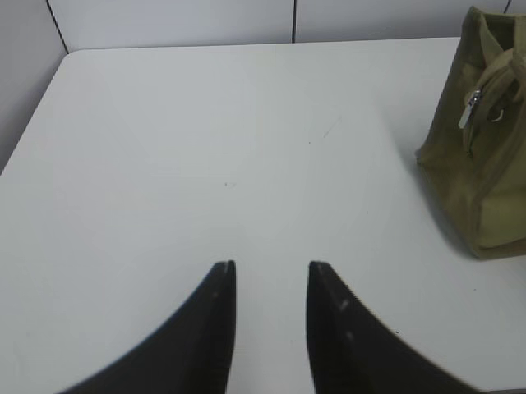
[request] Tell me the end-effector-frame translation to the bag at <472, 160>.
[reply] right by 200 millimeters, down by 49 millimeters and forward by 280 millimeters
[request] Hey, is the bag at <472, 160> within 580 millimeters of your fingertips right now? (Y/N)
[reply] Y
